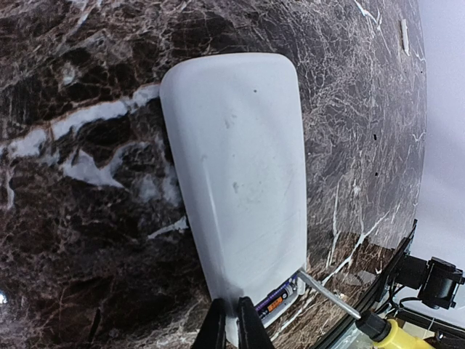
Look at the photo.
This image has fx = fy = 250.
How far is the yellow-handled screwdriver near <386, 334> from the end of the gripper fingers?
Around 94 millimeters, I'd say.
